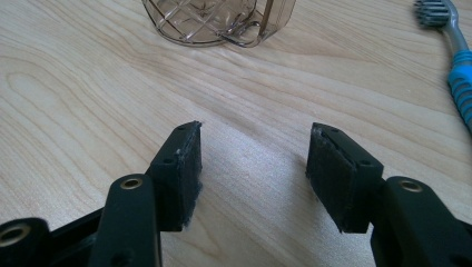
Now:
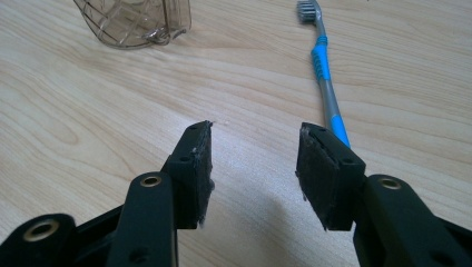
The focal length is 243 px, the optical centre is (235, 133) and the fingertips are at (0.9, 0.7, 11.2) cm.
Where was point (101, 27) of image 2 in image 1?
[167, 15]
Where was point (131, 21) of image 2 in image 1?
[204, 10]
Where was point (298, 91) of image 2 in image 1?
[436, 133]
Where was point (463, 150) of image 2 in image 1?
out of view
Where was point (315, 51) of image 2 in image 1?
[461, 74]
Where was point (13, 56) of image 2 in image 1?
[52, 44]
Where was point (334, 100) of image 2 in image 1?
out of view
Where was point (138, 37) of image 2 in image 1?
[211, 32]
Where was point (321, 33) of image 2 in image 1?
[461, 47]
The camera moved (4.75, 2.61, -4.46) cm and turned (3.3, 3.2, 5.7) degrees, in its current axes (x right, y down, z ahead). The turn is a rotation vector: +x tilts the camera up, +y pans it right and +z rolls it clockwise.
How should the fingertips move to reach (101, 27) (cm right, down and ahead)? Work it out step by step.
Same point in image 1: (167, 15)
Lens distortion: small
Without the rotation = (167, 15) rotated by (-3.3, -3.2, -5.7) degrees = (143, 38)
Disparity in x = 143 - 101 = 42 px
Pixels from centre = 143 - 235 = -92 px
Depth = (focal length * move right - pixels from centre * move ahead) / disparity = (243 * 4.75 - (-92) * (-4.46)) / 42 = (1154.25 - 410.32) / 42 = 743.93 / 42 = 17.7 cm
Right of the camera: about -9.9 cm
Down from the camera: about -7.8 cm
Offset = (right, down, depth) - fingertips = (-9.9, -7.8, 17.7) - (0.9, 0.7, 11.2) = (-10.8, -8.5, 6.5) cm
Between the fingers? no
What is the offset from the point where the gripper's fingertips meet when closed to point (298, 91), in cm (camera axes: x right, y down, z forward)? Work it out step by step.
Same point in image 1: (436, 133)
Lens distortion: small
Without the rotation = (436, 133) rotated by (-3.3, -3.2, -5.7) degrees = (414, 128)
Disparity in x = 414 - 298 = 116 px
Pixels from centre = 414 - 235 = 179 px
Depth = (focal length * move right - pixels from centre * move ahead) / disparity = (243 * 4.75 - 179 * (-4.46)) / 116 = (1154.25 - (-798.34)) / 116 = 1952.59 / 116 = 16.8 cm
Right of the camera = (x - centre x) * depth / focal length = (298 - 235) * 16.8 / 243 = 4.4 cm
Down from the camera = (y - centre y) * depth / focal length = (91 - 133) * 16.8 / 243 = -2.9 cm
Offset = (right, down, depth) - fingertips = (4.4, -2.9, 16.8) - (0.9, 0.7, 11.2) = (3.5, -3.6, 5.6) cm
Between the fingers? no
